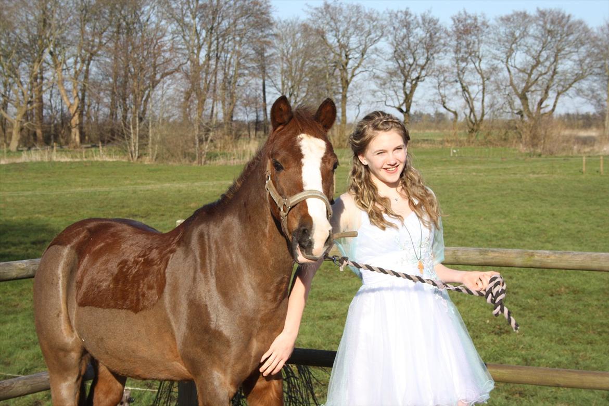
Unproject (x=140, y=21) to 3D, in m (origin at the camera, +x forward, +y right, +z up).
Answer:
(37.94, -11.18, 12.35)

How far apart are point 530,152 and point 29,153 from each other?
32446mm

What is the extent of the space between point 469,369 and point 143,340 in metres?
1.56

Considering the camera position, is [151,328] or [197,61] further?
[197,61]

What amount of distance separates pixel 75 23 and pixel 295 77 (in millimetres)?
15271

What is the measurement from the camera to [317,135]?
2475mm

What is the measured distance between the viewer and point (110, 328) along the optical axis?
281 centimetres

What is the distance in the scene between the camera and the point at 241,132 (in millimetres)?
39375

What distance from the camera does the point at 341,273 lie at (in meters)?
9.81

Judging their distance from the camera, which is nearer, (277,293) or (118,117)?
(277,293)

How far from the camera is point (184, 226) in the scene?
9.59 feet

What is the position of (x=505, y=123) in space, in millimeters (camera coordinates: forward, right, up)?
(46938, 16953, 6689)

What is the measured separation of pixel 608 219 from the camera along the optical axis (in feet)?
46.3

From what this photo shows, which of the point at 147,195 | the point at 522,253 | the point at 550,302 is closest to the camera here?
the point at 522,253

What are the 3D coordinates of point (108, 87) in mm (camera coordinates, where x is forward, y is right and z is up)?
(36375, -12798, 7563)

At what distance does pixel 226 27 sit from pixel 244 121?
22.7 feet

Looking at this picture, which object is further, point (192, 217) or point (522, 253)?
point (522, 253)

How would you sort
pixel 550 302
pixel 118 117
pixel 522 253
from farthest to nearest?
pixel 118 117 → pixel 550 302 → pixel 522 253

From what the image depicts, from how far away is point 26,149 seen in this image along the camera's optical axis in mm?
36781

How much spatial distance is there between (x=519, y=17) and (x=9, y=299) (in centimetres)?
4859

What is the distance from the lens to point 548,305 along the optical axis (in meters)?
7.94

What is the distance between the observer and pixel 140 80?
33.5m

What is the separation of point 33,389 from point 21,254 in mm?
7515
